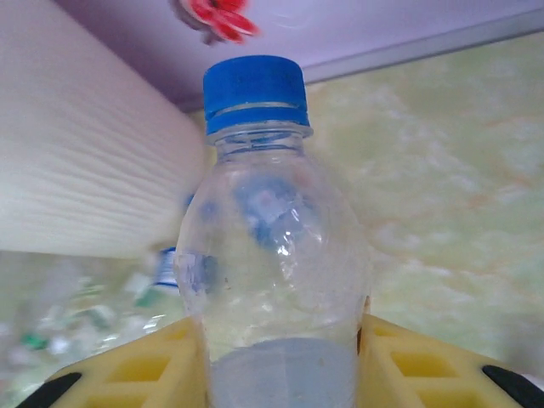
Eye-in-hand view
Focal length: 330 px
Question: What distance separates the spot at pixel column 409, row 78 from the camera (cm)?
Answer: about 33.9 cm

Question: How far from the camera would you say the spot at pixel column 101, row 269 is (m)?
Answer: about 0.439 m

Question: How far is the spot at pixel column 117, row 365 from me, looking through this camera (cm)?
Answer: about 6.8 cm

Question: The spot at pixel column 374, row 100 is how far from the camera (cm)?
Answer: about 35.0 cm

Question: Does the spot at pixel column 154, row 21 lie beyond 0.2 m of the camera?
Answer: yes

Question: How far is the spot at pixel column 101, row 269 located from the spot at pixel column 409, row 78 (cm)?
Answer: about 43.9 cm

